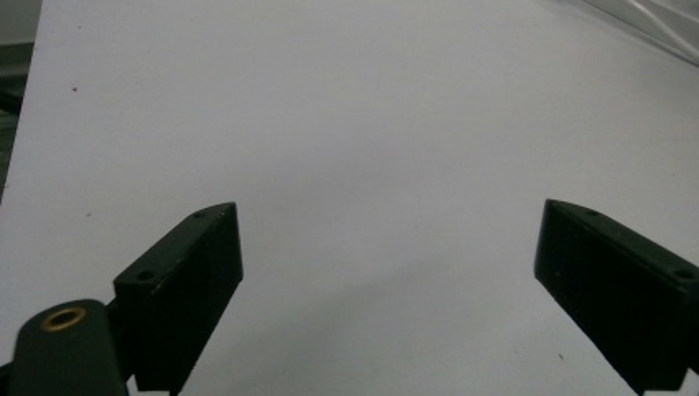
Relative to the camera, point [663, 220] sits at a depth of 7.6 in.
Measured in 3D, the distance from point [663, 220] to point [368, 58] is 8.2 in.
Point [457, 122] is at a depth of 9.0 in.
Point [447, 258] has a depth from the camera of 6.6 in.
